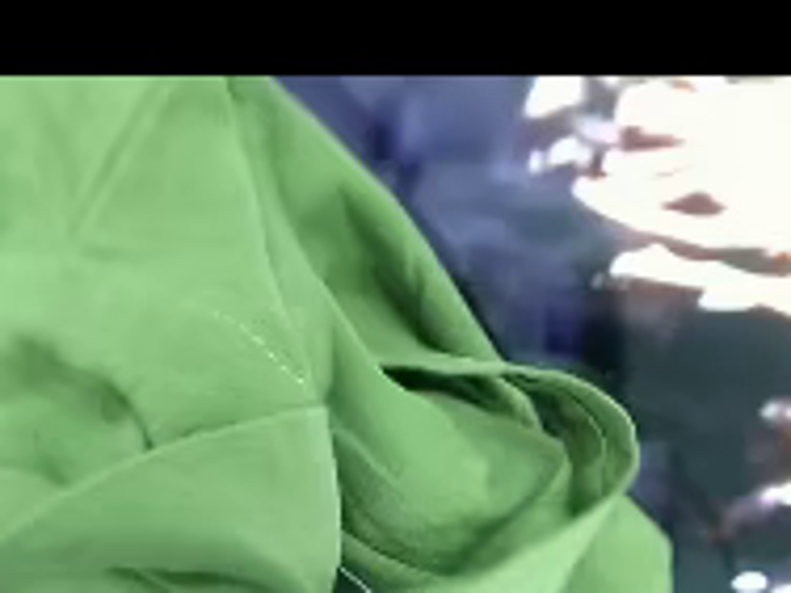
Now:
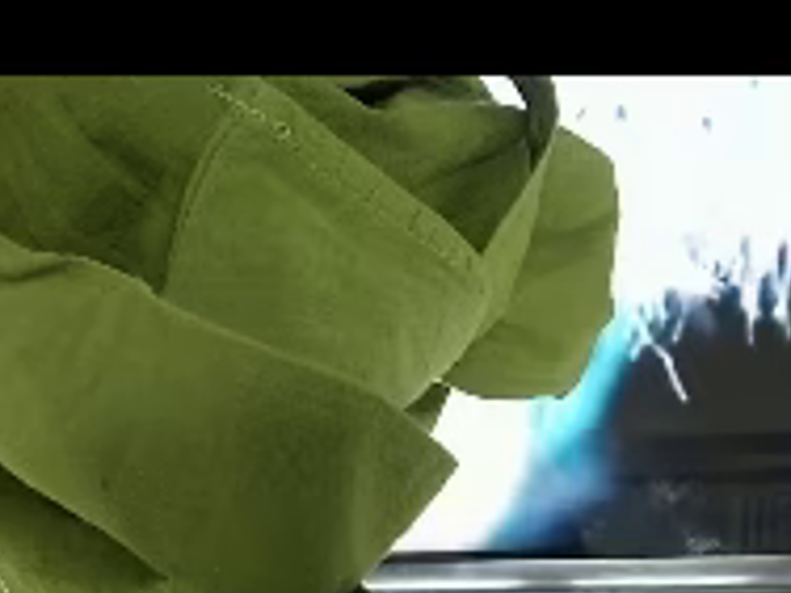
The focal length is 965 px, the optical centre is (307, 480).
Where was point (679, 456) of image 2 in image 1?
out of view
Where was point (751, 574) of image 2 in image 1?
out of view
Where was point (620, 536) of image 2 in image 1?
out of view
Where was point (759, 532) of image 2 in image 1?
out of view
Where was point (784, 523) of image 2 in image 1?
out of view
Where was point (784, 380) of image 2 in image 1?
out of view
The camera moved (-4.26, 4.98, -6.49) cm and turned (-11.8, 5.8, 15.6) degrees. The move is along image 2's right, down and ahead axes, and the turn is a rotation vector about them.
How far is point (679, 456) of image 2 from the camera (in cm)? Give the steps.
Same point in image 1: out of view, so can't triangulate
Depth ≈ 37.0 cm
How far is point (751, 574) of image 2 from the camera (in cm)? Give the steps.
Same point in image 1: out of view, so can't triangulate
Depth ≈ 38.4 cm
